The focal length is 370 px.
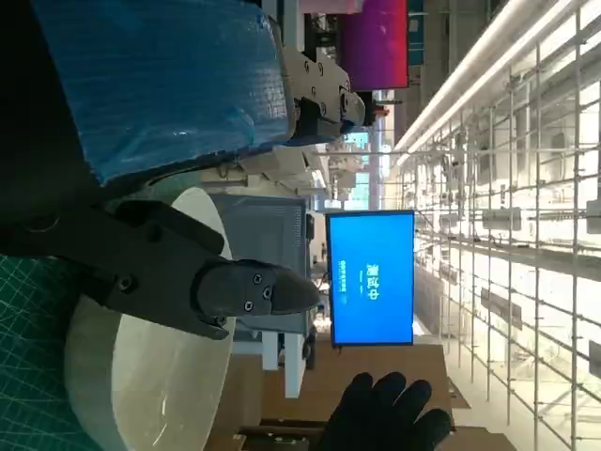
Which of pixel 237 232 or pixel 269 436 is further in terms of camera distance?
pixel 269 436

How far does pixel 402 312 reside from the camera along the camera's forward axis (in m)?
1.419

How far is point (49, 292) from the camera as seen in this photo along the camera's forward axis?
0.227 m

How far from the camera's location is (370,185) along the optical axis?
5032mm

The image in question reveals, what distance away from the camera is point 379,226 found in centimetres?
140.4

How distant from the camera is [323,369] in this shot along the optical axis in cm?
322.4

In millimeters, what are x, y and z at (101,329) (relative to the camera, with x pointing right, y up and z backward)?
(-118, -61, -219)

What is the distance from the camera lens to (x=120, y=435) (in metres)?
0.218

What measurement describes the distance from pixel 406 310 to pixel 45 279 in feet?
4.433

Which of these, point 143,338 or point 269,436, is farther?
point 269,436

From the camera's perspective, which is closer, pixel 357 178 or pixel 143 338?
pixel 143 338

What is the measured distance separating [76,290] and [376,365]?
3.220m

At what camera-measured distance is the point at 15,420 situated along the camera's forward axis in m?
0.198

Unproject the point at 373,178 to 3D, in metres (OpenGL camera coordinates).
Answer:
(1.007, 0.677, -5.014)

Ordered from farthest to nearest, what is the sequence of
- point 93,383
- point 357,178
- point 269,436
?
point 357,178 → point 269,436 → point 93,383

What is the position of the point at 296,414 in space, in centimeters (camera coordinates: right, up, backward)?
(-2.6, -162.9, -319.4)

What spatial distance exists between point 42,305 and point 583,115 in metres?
3.556

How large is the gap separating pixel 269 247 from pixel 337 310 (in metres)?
0.434

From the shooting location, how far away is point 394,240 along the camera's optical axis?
1.401 metres

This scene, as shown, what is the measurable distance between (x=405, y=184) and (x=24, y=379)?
511.9cm

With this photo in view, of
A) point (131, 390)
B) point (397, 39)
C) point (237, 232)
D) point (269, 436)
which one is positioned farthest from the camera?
point (269, 436)

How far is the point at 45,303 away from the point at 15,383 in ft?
0.150

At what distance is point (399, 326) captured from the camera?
1.425m
